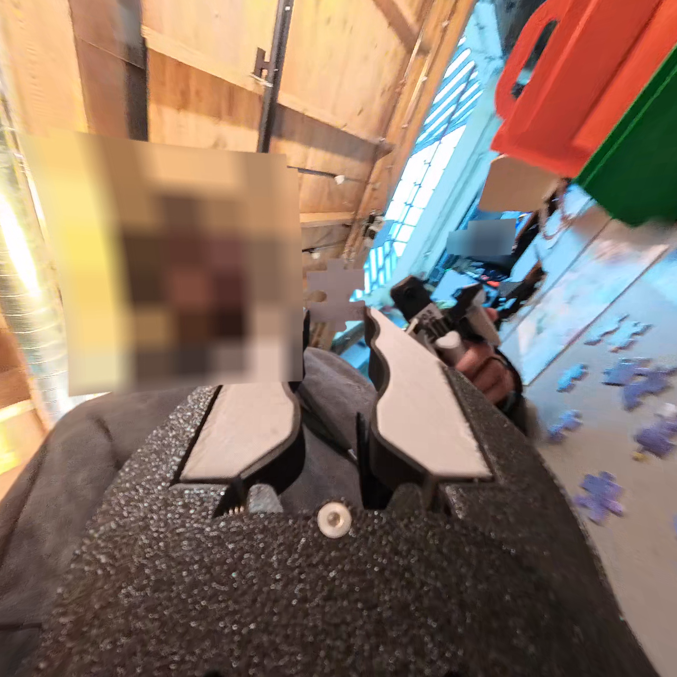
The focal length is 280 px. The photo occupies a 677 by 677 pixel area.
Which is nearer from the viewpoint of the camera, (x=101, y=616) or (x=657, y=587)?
(x=101, y=616)

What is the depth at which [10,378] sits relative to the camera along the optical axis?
7.123 feet

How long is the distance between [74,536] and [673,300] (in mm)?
558

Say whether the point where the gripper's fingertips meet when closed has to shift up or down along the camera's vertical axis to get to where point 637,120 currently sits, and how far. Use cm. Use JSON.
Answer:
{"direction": "up", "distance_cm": 20.6}

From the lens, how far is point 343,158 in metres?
4.356

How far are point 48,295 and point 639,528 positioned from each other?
238.1 centimetres

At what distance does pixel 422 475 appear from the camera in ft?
0.208

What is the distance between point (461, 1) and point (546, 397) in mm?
6148

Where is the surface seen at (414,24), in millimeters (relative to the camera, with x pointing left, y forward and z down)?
(-949, 3548, -3918)

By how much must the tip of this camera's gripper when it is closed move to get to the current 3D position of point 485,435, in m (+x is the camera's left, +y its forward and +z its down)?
(-0.038, -0.081, 0.040)

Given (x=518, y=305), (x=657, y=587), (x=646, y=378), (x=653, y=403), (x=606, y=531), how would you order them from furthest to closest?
(x=518, y=305)
(x=646, y=378)
(x=653, y=403)
(x=606, y=531)
(x=657, y=587)

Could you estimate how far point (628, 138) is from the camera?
297 millimetres

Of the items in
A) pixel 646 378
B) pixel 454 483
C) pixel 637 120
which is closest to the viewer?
pixel 454 483

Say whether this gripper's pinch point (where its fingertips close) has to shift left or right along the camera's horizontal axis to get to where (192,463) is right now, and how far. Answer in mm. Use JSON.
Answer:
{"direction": "left", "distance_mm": 33}

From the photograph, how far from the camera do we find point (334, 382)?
431 mm

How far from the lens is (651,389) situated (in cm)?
20.2

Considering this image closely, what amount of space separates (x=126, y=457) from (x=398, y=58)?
5.539 m

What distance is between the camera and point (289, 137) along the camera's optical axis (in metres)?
3.337

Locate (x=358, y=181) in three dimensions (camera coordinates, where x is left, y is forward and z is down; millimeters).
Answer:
(-351, 4998, -2770)

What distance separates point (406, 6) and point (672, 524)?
532.8 centimetres

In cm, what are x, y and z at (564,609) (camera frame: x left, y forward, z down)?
(-3.3, 4.2, 4.0)

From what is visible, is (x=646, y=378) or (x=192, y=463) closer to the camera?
(x=192, y=463)

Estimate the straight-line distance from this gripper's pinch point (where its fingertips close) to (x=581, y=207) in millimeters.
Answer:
1116

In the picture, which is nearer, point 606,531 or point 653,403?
point 606,531

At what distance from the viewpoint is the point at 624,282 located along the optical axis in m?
0.333

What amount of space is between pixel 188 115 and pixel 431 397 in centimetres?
325.7

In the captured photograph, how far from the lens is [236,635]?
0.039 meters
